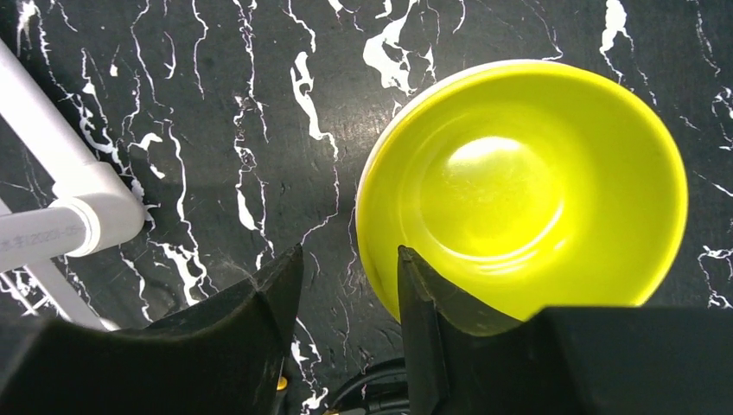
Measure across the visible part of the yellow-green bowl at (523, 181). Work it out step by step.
Physical span ≈ 11.7 cm
Opposite edges: (358, 190), (686, 190)
Apparent span = 686 − 358 = 328 px
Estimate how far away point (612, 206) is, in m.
0.16
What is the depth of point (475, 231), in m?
0.19
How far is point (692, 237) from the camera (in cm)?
22.0
